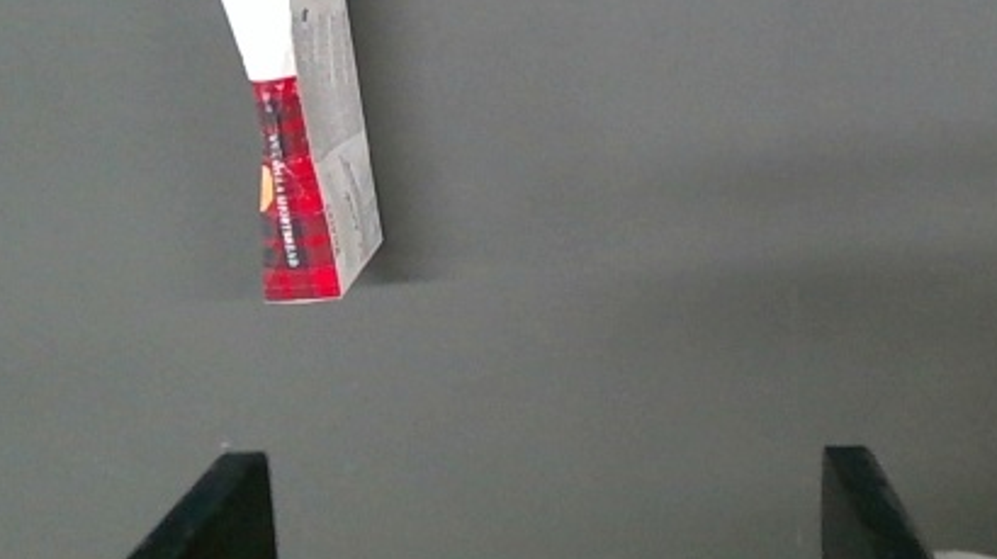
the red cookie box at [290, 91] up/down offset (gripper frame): 33 mm up.
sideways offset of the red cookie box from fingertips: 145 mm left.
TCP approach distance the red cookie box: 315 mm.
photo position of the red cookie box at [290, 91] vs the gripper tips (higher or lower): Higher.
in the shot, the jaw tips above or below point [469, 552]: Above.
